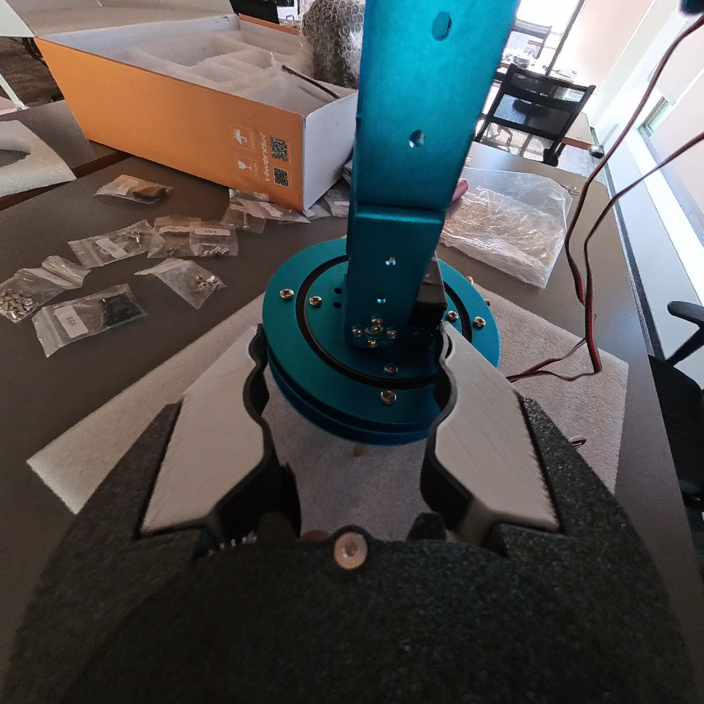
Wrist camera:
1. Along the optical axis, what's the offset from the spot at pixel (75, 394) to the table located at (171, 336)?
34mm
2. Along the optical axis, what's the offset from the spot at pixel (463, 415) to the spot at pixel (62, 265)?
154mm
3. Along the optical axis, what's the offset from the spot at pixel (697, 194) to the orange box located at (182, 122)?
-1863mm
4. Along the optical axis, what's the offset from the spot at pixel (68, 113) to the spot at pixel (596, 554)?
-344mm
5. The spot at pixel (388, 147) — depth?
75mm
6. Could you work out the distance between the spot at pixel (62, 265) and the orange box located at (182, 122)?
181mm
